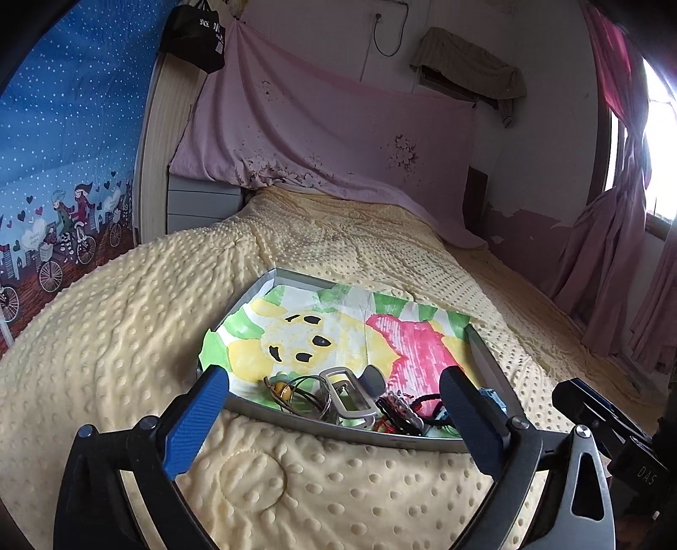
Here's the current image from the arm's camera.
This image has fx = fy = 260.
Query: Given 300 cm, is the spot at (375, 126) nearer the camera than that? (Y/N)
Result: Y.
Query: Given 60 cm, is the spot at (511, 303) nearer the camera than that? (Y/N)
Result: N.
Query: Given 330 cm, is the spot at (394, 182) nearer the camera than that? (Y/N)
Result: Y.
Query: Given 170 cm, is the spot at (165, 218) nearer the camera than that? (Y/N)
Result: Y.
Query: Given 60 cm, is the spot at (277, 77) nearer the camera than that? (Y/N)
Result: N.
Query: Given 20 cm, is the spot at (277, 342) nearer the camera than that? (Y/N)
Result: N.
